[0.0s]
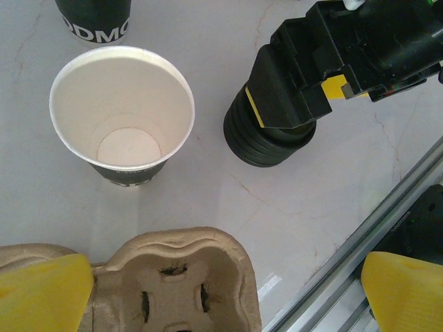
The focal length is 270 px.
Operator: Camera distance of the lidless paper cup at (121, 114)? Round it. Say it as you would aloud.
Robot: Ten inches
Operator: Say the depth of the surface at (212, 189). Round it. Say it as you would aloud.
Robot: Eleven inches
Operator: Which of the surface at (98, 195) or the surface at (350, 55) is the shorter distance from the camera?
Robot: The surface at (350, 55)
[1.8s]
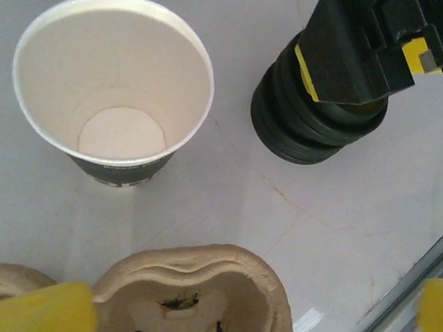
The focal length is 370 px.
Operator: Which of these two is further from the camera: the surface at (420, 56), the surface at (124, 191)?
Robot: The surface at (124, 191)
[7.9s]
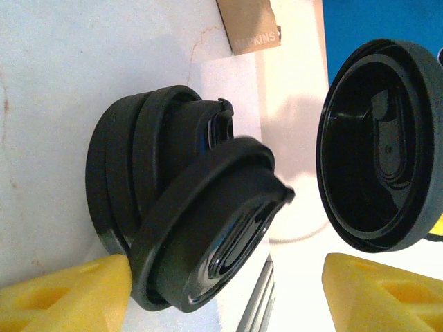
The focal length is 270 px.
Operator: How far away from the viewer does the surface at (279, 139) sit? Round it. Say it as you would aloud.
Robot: Twenty-one inches
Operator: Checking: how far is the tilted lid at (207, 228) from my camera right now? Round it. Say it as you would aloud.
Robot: Four inches
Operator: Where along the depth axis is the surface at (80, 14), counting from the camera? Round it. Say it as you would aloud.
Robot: Four inches
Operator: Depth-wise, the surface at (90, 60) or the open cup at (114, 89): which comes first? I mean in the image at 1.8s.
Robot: The surface at (90, 60)
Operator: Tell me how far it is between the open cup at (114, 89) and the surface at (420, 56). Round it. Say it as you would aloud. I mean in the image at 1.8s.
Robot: Seven inches
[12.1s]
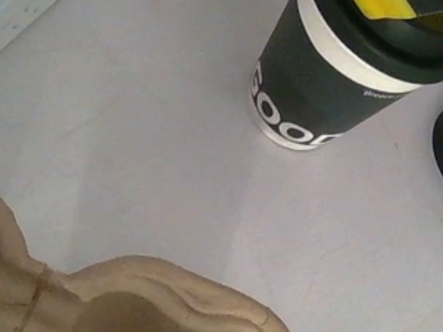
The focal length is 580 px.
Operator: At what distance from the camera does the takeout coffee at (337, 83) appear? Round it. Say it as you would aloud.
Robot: Ten inches
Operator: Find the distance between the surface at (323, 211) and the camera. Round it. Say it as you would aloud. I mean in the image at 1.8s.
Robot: Twelve inches
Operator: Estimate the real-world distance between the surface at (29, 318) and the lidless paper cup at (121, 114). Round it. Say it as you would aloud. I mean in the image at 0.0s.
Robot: Eight inches
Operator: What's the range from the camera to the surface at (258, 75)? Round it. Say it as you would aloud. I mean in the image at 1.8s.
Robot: Thirteen inches
